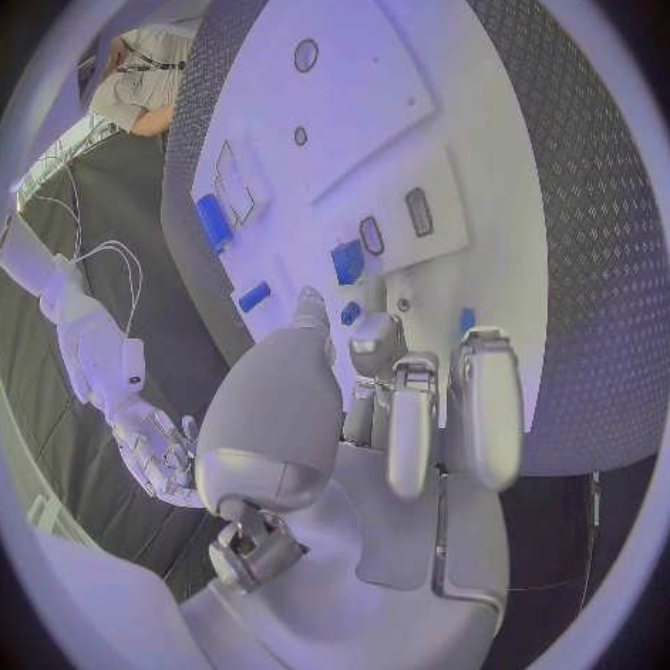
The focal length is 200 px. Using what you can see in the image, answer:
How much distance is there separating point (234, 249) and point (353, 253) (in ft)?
0.656

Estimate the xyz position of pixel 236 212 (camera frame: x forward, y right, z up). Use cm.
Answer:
(17.8, -10.5, 10.5)

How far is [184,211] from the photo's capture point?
29.2 centimetres

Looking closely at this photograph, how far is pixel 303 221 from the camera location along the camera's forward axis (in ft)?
0.527

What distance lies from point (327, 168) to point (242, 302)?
0.142 m

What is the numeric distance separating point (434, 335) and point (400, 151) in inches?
4.48

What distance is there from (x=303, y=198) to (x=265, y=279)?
10.3 centimetres

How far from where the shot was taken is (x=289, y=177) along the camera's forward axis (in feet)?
0.467

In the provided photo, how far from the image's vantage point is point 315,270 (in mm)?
182

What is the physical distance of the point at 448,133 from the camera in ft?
0.245

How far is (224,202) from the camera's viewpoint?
19.1 cm

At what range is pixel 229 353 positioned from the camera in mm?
515

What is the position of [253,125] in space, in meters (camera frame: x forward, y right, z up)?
(0.132, -0.076, 0.156)

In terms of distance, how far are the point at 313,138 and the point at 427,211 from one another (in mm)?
89

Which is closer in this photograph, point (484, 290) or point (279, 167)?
point (484, 290)

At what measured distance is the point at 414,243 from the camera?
0.378 feet

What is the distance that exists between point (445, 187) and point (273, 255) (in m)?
0.173

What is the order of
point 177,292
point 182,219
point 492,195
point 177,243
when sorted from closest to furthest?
point 492,195 < point 182,219 < point 177,243 < point 177,292

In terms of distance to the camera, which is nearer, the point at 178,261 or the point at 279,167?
the point at 279,167

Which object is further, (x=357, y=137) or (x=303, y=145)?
(x=303, y=145)

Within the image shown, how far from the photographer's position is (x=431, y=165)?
86 mm

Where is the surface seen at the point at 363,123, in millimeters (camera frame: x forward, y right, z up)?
(91, 17, 104)

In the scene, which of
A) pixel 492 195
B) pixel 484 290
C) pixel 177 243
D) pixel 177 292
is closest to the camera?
pixel 492 195
